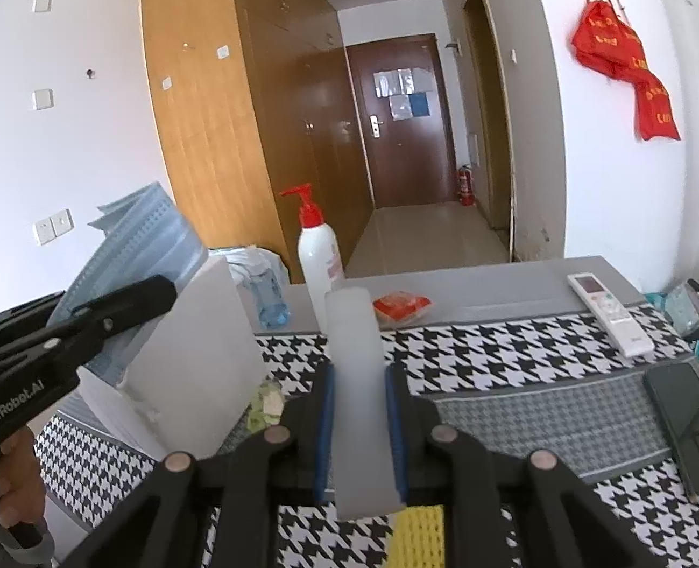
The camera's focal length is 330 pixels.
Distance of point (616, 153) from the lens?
approx. 92.4 centimeters
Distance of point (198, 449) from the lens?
approx. 26.1 centimeters
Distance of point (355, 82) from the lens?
approx. 325.7 centimeters
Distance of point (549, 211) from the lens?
approx. 129.0 centimeters
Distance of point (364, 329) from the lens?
approx. 13.8 centimeters
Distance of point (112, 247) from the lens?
approx. 11.9 centimeters
